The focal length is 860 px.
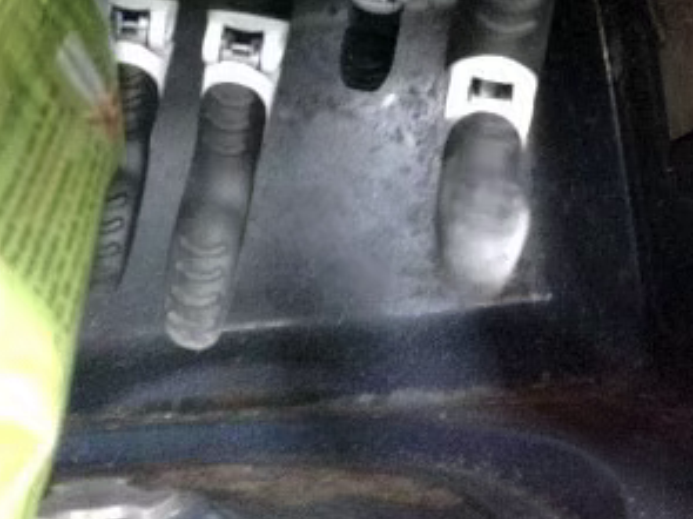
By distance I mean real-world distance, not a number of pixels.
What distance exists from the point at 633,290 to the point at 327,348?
4.69 inches

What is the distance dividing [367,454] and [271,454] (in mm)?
36

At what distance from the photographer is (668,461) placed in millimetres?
179

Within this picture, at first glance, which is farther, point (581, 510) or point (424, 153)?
point (424, 153)

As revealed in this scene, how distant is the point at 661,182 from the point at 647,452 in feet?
0.344

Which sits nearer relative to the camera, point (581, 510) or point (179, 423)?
point (581, 510)

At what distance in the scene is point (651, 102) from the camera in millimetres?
264

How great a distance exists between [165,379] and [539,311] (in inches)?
5.92

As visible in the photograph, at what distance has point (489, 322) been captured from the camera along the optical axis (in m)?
0.330

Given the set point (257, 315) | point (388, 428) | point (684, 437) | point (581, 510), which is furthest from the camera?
point (257, 315)

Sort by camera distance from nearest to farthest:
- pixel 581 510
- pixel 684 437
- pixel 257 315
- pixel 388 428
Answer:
pixel 581 510 < pixel 684 437 < pixel 388 428 < pixel 257 315

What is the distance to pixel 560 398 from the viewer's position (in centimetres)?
27.9

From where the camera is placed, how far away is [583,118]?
316 mm

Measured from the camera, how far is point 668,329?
283 millimetres

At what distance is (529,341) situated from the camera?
323 millimetres

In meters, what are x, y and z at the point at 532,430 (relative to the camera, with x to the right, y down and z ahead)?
(0.053, 0.051, 0.247)

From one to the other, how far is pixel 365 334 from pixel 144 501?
0.512ft

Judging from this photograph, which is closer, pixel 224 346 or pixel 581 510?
pixel 581 510

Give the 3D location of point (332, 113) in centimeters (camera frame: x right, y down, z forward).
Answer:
(-0.6, -5.8, 34.0)

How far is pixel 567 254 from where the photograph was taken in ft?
1.055

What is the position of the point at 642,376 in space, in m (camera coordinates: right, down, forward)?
(0.099, 0.042, 0.281)

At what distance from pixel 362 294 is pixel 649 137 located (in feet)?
0.422

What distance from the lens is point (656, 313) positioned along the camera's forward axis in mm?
294
